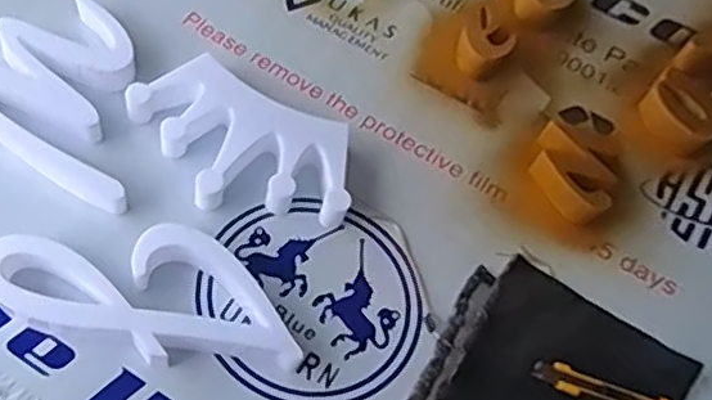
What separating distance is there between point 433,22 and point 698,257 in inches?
16.92

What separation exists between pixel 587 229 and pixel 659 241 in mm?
85

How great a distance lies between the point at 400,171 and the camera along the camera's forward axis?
89.0cm

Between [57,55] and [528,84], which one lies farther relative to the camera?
[528,84]

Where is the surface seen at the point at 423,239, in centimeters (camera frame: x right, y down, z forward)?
(7.2, 4.8, 85.0)

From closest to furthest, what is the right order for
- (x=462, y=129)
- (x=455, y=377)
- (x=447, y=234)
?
(x=455, y=377)
(x=447, y=234)
(x=462, y=129)

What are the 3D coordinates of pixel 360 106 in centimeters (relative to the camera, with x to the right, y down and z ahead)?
(0.0, -11.3, 93.2)

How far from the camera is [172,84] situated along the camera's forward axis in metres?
0.850

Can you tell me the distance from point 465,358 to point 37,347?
0.453 m

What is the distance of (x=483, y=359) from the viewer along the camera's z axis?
793 mm

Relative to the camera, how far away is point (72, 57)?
0.837 meters

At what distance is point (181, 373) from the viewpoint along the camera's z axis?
28.13 inches

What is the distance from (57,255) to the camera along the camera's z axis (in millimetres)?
707

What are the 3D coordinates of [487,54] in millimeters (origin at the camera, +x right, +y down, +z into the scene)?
(154, -175, 972)

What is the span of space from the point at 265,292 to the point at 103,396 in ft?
0.685

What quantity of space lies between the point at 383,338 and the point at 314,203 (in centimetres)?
17.9

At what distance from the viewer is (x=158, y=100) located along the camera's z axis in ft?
2.773

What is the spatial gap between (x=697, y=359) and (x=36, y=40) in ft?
2.710

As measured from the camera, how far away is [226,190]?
843 mm

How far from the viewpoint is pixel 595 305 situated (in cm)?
85.7

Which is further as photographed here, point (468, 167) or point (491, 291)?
point (468, 167)

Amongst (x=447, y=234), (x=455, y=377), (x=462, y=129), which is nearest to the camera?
(x=455, y=377)

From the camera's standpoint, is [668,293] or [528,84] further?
[528,84]
